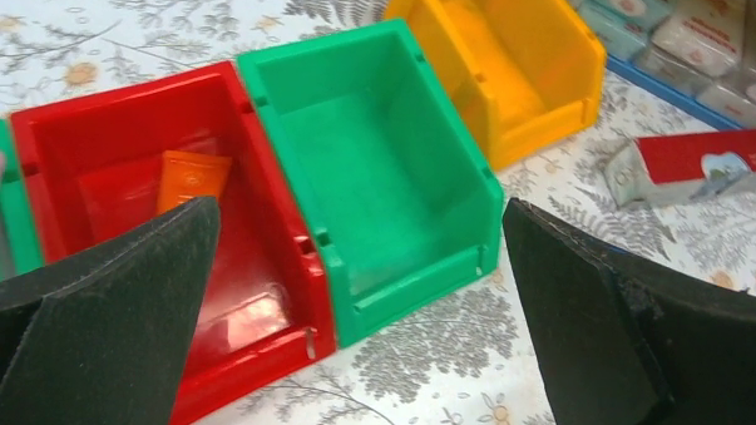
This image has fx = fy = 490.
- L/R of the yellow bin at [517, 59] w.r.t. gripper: right
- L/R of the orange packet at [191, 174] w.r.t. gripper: left
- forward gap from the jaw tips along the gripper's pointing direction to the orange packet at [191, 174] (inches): 5
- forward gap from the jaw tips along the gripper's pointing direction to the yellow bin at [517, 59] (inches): 11
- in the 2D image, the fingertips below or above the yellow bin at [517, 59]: below
